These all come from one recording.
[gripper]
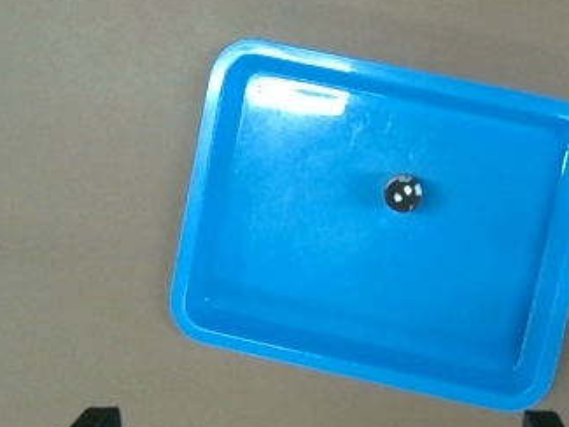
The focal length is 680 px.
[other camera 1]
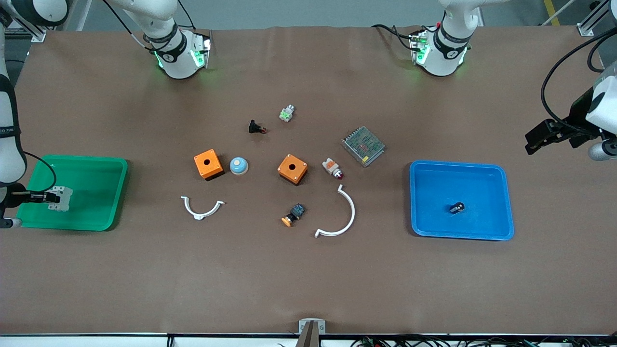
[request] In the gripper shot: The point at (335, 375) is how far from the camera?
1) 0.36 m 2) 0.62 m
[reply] 2
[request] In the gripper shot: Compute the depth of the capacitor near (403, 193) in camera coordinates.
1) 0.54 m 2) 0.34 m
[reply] 1
